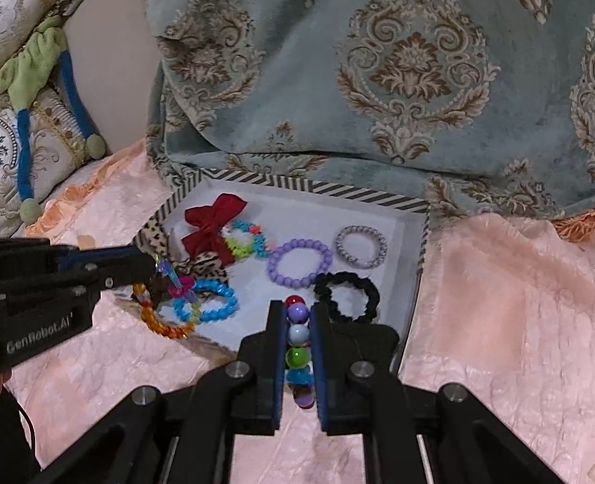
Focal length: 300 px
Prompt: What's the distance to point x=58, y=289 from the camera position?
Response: about 10.0cm

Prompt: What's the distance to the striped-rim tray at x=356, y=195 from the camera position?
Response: about 35.2cm

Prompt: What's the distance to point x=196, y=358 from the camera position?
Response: about 26.2cm

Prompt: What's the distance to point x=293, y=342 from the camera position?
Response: about 11.7cm

